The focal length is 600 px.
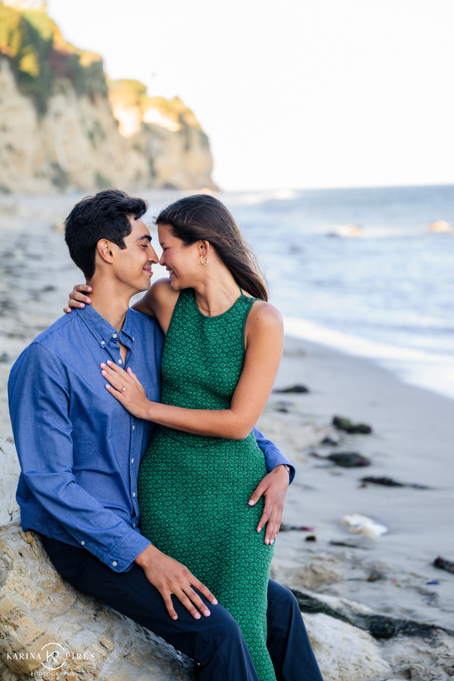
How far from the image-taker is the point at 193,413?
2254 millimetres

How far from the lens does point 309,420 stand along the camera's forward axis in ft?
20.6

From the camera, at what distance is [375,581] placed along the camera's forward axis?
11.7 ft

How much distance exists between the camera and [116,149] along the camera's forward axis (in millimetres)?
41438

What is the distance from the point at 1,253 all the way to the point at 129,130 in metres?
45.6

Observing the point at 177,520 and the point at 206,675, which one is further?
the point at 177,520

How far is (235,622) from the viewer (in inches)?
73.7

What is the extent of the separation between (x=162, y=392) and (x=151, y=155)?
57.8m

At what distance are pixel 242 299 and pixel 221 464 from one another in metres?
0.68

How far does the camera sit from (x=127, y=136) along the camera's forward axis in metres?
52.7

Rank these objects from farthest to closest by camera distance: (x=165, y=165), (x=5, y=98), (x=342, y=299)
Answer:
(x=165, y=165)
(x=5, y=98)
(x=342, y=299)

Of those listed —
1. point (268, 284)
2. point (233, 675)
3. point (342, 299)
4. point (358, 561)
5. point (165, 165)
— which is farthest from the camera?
point (165, 165)

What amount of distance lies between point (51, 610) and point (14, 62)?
3136 centimetres

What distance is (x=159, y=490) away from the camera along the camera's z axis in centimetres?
229

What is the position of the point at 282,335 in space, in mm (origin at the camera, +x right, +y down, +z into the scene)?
(221, -20, 2414)

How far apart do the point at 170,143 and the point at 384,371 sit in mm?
58211

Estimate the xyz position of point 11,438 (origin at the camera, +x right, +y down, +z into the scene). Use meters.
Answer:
(-0.98, 0.45, 2.75)

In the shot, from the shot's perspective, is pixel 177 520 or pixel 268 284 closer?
pixel 177 520

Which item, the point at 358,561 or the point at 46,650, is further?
the point at 358,561

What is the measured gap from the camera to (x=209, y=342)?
2.44 m

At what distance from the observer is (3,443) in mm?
2631

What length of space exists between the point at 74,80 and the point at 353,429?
34226 mm

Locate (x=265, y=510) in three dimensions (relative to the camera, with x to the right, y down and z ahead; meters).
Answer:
(0.14, 0.65, 2.29)
